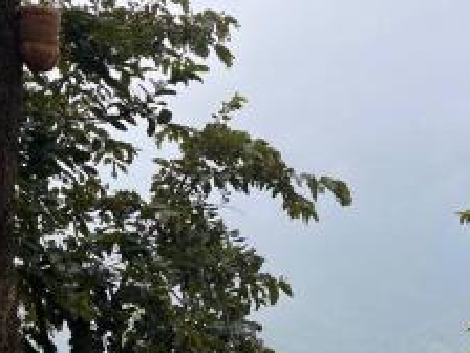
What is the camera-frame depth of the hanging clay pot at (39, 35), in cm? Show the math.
Edges: (39, 5), (39, 73)
True size across the view ≈ 22.0 cm
Size in pixels = 73 - 5 = 68 px
Focal length ≈ 860 px
Distance from the camera = focal length * true size / size in pixels = 860 * 22.0 / 68 = 278.2 cm
